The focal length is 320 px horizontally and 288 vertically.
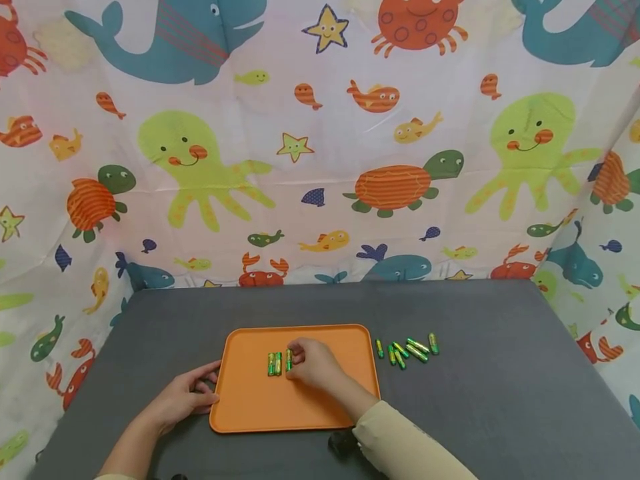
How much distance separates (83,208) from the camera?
65.4 centimetres

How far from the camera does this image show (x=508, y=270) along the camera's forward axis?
31.40 inches

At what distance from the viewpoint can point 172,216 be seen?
27.28 inches

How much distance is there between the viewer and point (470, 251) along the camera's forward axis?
759mm

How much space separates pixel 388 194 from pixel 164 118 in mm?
433

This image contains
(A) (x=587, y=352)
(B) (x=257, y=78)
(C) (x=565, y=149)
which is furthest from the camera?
(A) (x=587, y=352)

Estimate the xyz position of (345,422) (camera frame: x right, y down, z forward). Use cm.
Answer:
(4.3, 34.8, 55.4)

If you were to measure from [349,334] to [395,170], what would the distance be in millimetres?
390

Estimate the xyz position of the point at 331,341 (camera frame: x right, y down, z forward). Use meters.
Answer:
(0.024, 0.237, 0.681)

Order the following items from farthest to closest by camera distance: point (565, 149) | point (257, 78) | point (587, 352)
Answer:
point (587, 352) > point (565, 149) > point (257, 78)

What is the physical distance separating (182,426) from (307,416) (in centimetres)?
22.7

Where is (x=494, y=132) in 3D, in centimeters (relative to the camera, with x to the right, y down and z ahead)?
(30.8, -21.1, 56.6)

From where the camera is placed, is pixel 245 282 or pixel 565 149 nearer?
pixel 565 149

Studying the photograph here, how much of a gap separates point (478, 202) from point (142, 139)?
653mm

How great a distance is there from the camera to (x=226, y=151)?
593 millimetres

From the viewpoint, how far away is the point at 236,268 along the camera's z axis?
0.804 m

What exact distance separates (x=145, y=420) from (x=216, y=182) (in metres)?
0.455

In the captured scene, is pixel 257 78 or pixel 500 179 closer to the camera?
pixel 257 78

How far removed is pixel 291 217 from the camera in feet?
2.271

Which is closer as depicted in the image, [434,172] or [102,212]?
[434,172]

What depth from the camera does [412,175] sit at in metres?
0.620

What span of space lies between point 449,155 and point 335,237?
296mm

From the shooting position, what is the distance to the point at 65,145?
0.588 meters
